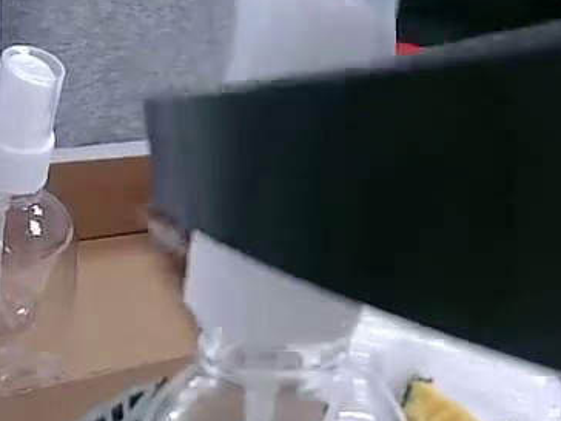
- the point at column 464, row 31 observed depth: 207.7 centimeters
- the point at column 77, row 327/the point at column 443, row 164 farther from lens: the point at column 77, row 327
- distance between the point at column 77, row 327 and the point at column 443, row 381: 17.6 centimeters
